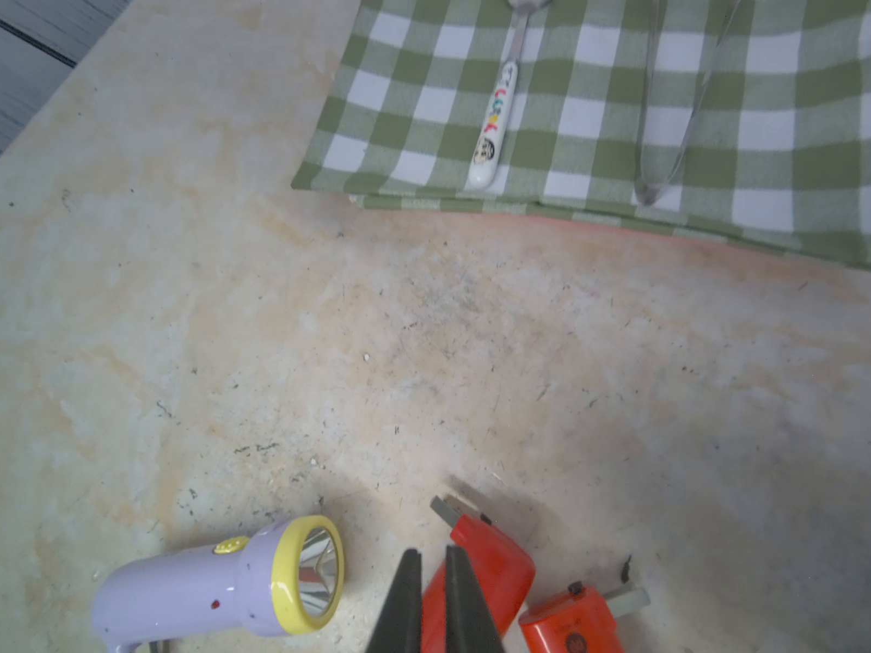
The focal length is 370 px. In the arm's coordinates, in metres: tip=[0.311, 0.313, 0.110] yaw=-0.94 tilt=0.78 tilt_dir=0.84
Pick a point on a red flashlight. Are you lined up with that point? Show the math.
Red flashlight: pixel (490, 571)
Where the gripper would land if lowered straight down: (470, 520)
Gap right in the image ≈ 0.008 m
Gap up in the image ≈ -0.017 m
Image right, in the arm's axes = (cos(yaw), sin(yaw)) = (cos(-0.94), sin(-0.94)) = (0.590, -0.808)
Image up, in the arm's axes = (-sin(yaw), cos(yaw)) = (0.808, 0.590)
Move = gap right × image right + gap up × image up = 0.008 × (0.590, -0.808) + (-0.017) × (0.808, 0.590) = (-0.009, -0.016) m
New position = tip + move = (0.311, 0.313) + (-0.009, -0.016) = (0.302, 0.297) m
Distance to move = √((-0.009)² + (-0.016)²) = 0.018 m
Lined up (within 0.02 m)? 0.018 < 0.02, so yes
